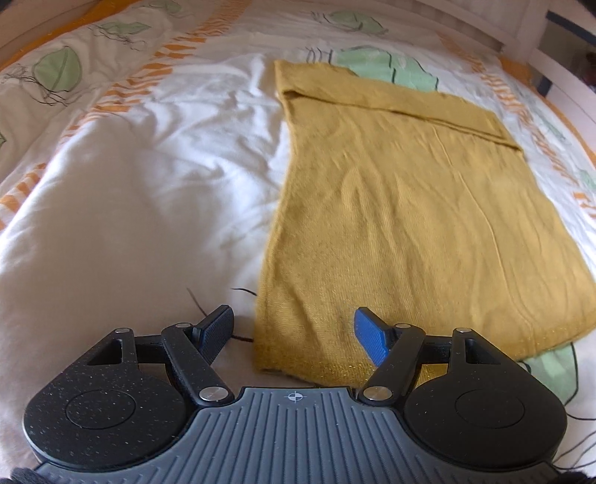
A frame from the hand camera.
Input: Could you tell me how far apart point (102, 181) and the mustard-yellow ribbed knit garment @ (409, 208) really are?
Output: About 24.1 cm apart.
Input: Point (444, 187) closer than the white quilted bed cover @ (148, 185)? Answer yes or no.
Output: No.
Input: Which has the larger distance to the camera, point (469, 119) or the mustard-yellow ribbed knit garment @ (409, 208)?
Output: Point (469, 119) is the more distant one.
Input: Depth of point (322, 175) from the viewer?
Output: Maybe 23.0 cm.
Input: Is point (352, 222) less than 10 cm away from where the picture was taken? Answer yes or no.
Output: No.
